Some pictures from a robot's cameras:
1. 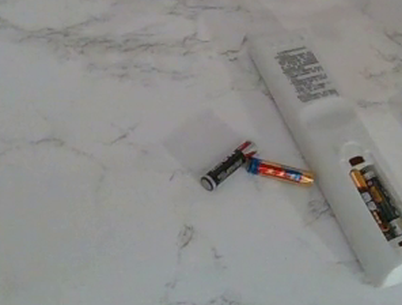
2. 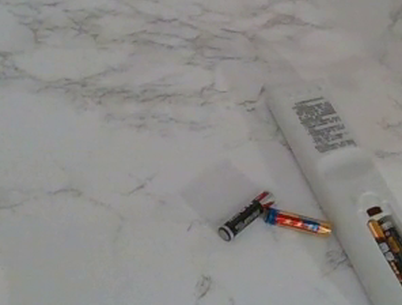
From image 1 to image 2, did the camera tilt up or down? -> up
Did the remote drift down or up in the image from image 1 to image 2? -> down
